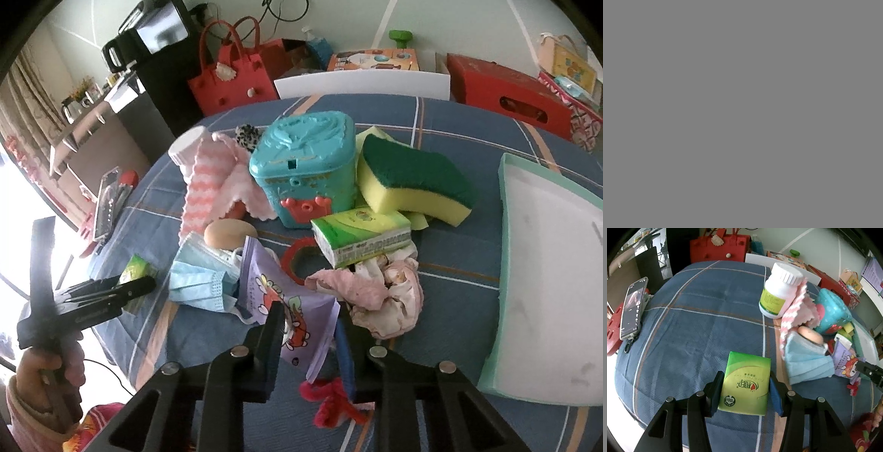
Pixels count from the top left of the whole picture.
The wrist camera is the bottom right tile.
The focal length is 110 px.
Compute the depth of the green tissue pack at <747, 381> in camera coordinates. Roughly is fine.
10 cm
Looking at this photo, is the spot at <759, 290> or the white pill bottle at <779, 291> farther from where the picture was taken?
the spot at <759, 290>
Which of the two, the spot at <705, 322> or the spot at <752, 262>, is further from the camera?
the spot at <752, 262>
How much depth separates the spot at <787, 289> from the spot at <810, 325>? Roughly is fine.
4 cm
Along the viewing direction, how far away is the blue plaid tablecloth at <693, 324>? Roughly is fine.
16 cm
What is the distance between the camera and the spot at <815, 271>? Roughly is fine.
45 cm
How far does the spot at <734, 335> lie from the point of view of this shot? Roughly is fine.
16 cm
